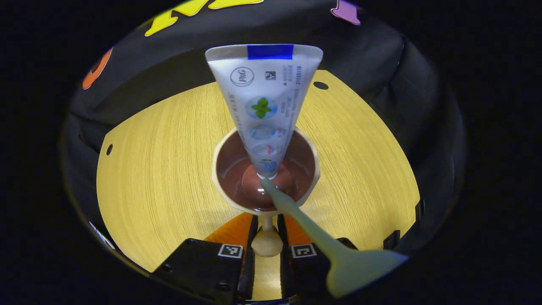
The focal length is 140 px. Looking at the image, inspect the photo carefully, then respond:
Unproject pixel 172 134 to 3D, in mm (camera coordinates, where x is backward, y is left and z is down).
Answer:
(-308, 277, -69)

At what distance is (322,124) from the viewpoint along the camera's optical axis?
35.5 cm

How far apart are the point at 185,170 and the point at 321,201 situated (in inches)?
12.27

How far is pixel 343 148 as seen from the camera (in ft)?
1.064

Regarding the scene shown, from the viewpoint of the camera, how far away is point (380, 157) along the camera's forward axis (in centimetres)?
30.1

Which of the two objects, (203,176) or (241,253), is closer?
(241,253)

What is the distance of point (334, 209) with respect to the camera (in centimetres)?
22.0

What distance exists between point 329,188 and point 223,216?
21.6 cm

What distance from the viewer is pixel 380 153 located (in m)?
0.310

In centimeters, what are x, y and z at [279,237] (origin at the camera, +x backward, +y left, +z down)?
(-8.4, -0.7, 6.9)

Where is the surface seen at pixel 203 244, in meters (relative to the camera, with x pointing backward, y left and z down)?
(-0.065, 0.044, 0.068)

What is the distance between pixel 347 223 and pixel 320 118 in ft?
1.044

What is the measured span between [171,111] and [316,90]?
1.580 ft

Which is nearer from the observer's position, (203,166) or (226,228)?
(226,228)

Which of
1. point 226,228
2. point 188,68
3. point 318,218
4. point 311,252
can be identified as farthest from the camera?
point 188,68

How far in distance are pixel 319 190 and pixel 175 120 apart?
0.430 meters

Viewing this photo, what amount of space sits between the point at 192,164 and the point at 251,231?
0.263 m

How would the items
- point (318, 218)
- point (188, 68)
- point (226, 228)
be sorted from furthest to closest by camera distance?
point (188, 68), point (318, 218), point (226, 228)

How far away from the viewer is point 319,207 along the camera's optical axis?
22.5cm

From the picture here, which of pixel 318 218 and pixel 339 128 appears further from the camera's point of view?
pixel 339 128

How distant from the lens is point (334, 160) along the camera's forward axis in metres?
0.300

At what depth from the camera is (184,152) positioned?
0.300 metres

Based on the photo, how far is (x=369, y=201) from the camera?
0.718ft
